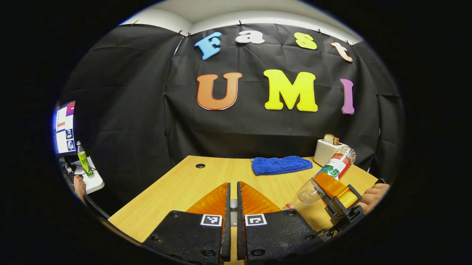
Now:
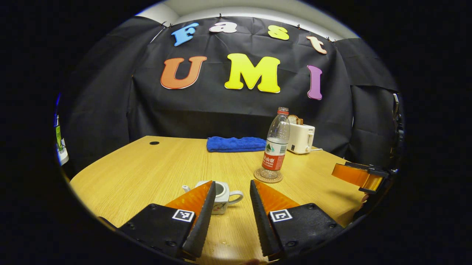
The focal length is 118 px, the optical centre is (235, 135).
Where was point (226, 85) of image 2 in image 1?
[266, 106]
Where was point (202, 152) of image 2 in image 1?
[250, 176]
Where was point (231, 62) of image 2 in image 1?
[268, 80]
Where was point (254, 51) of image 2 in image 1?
[289, 66]
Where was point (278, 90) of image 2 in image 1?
[315, 109]
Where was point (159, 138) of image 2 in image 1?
[203, 159]
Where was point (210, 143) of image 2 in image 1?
[255, 166]
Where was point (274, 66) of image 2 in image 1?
[310, 82]
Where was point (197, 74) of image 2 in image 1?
[235, 93]
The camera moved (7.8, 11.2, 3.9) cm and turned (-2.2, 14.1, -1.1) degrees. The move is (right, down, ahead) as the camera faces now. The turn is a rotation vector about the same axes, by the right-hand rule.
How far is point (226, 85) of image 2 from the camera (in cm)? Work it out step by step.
Same point in image 1: (266, 106)
Lens distortion: too large to triangulate
Depth ~ 62.9 cm
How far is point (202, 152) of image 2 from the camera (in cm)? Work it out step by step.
Same point in image 1: (250, 176)
Lens distortion: too large to triangulate
Depth ~ 47.8 cm
